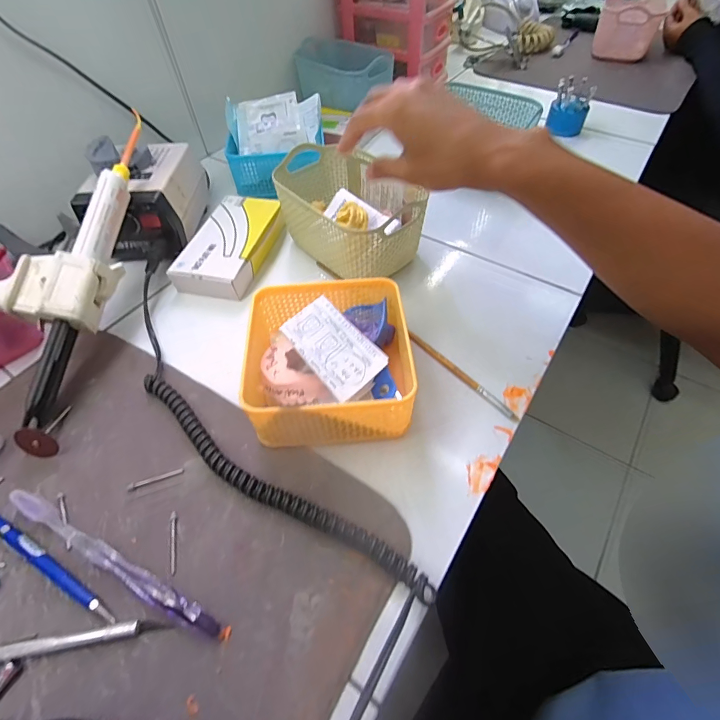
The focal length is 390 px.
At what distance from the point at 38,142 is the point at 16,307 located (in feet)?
1.261

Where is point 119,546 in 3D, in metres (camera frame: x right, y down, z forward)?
(-0.171, 0.133, 0.289)

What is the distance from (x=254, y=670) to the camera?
246mm

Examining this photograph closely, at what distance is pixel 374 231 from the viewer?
0.376 metres

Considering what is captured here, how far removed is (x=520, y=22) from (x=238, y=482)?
1.186 metres

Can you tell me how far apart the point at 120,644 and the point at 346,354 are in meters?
0.240

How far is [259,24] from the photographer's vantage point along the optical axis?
2.201 ft

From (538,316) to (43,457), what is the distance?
475 millimetres

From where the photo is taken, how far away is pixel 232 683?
244 mm

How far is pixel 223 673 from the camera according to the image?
24.7cm

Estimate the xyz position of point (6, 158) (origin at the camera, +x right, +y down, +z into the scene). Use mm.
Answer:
(-477, -273, 538)

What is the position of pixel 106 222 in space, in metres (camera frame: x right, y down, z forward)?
(-0.236, -0.128, 0.370)

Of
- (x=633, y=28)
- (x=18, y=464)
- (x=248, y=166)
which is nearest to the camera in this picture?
(x=18, y=464)

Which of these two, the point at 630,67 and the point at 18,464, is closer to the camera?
the point at 18,464

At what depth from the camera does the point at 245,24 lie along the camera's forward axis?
0.662 m

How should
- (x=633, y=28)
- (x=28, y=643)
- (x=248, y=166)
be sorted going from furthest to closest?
(x=633, y=28), (x=248, y=166), (x=28, y=643)

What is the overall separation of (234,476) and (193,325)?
0.204 metres

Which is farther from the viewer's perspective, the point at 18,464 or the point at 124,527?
the point at 18,464

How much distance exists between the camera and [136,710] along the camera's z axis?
23.9 centimetres

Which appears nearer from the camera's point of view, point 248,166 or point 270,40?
point 248,166

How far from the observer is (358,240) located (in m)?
0.378

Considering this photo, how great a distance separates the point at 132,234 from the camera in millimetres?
447

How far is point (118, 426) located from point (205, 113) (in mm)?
598
